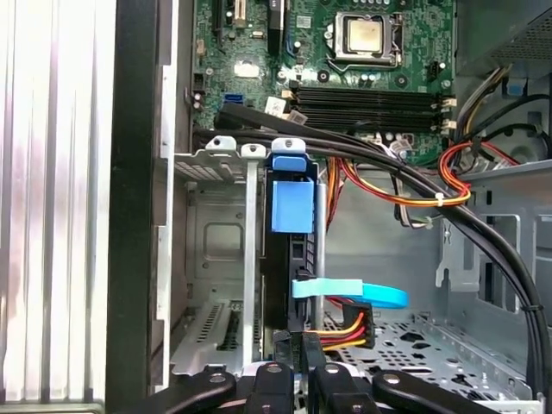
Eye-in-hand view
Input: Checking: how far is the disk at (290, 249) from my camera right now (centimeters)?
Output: approx. 17.8 cm
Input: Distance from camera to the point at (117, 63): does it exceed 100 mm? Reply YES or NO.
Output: YES
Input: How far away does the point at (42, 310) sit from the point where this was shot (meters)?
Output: approx. 0.318 m
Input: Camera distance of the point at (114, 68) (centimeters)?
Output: approx. 15.3 cm
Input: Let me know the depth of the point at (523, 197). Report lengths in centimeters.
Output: approx. 23.5 cm
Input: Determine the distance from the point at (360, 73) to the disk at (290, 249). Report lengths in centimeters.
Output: approx. 21.8 cm
